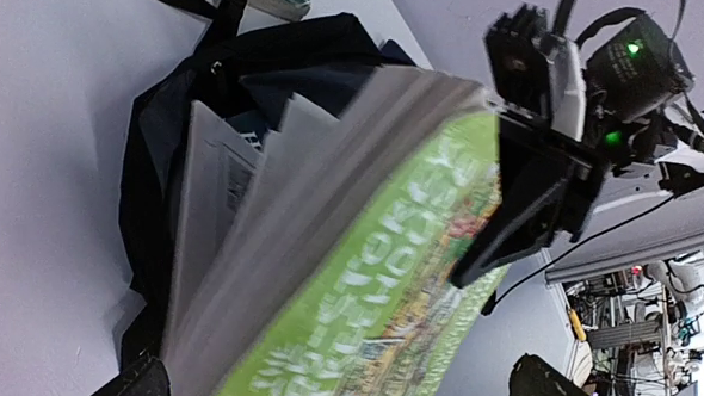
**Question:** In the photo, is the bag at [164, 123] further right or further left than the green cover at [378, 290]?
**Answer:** Left.

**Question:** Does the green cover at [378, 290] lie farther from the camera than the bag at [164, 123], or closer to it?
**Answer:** Closer.

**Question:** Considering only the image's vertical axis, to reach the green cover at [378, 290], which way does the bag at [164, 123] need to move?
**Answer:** Down.

